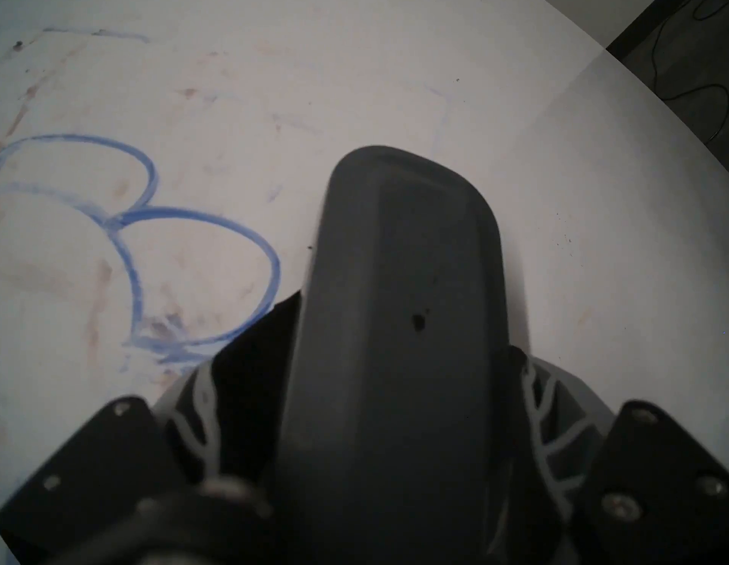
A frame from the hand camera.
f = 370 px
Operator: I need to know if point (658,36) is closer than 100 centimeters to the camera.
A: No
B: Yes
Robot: A: No
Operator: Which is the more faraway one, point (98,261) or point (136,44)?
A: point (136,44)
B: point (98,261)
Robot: A: point (136,44)
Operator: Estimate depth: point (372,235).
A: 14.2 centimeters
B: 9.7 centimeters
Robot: B: 9.7 centimeters
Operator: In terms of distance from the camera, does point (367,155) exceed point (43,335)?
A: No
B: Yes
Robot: B: Yes
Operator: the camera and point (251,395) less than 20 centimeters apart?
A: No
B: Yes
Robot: B: Yes
